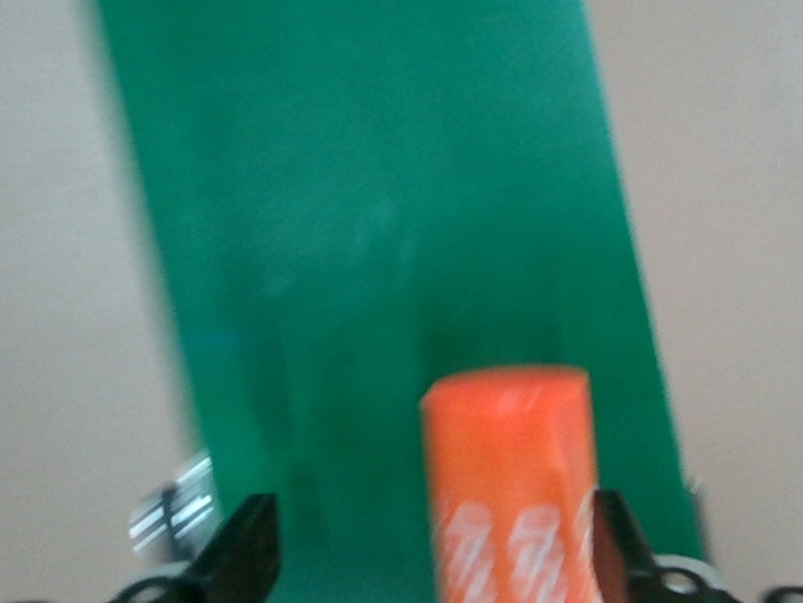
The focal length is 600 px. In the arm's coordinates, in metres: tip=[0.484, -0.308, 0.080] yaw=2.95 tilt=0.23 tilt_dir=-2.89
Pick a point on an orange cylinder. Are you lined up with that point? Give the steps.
Orange cylinder: at (508, 525)
Spot straight below the gripper: (438, 510)
Error right in the picture ≈ 0.016 m
Error up in the picture ≈ 0.001 m
Picture right, in the arm's axes = (cos(yaw), sin(yaw)) = (cos(2.95), sin(2.95)) = (-0.982, 0.190)
Picture up, in the arm's axes = (-sin(yaw), cos(yaw)) = (-0.190, -0.982)
Move = error right × picture right + error up × picture up = 0.016 × (-0.982, 0.190) + 0.001 × (-0.190, -0.982) = (-0.016, 0.002) m
Goal = tip + move = (0.484, -0.308) + (-0.016, 0.002) = (0.468, -0.306) m
Length of the move = √((-0.016)² + 0.002²) = 0.016 m
Lined up (within 0.02 m)? 0.016 < 0.02, so yes
